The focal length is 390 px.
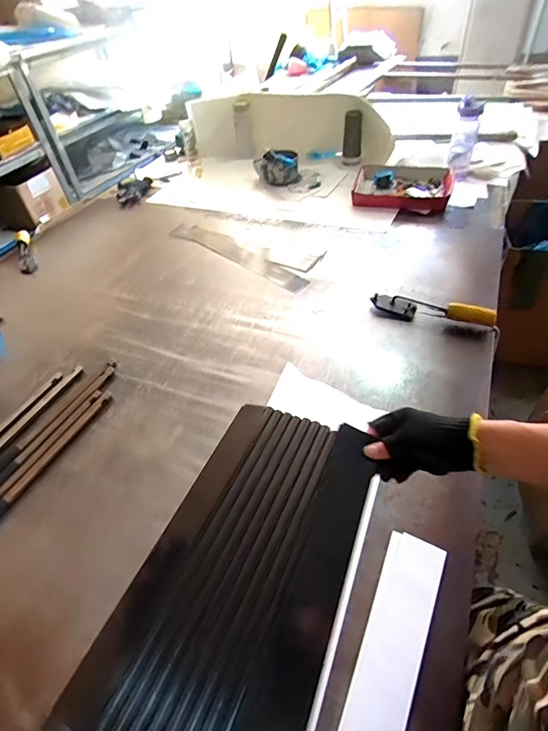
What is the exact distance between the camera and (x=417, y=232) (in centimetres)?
120.6

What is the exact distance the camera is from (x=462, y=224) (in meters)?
1.262

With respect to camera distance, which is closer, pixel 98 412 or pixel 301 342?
pixel 98 412

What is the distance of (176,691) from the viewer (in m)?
0.548

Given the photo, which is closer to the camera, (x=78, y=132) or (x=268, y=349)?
(x=268, y=349)

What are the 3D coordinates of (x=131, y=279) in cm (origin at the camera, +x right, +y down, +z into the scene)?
(-41.1, -25.0, 114.3)

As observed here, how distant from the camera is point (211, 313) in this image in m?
1.022

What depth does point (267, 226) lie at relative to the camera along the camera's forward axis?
1308 mm

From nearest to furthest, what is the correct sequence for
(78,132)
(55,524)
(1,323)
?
1. (55,524)
2. (1,323)
3. (78,132)

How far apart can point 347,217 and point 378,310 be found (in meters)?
0.493

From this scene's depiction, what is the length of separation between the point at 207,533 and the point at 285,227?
3.280ft

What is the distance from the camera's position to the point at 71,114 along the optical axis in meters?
2.248

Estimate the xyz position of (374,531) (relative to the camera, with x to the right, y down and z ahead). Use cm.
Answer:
(15.4, 25.3, 60.3)

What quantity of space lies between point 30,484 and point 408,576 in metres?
0.649

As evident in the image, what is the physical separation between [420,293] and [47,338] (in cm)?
93.7

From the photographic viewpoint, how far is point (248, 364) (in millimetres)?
878

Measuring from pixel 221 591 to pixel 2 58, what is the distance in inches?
91.48

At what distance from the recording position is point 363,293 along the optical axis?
1015mm

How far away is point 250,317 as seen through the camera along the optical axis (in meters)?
0.989

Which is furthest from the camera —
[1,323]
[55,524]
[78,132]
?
[78,132]

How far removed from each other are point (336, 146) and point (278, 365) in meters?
1.351

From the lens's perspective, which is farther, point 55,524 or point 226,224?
point 226,224

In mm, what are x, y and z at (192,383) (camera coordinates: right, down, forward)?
(-175, 38, 846)
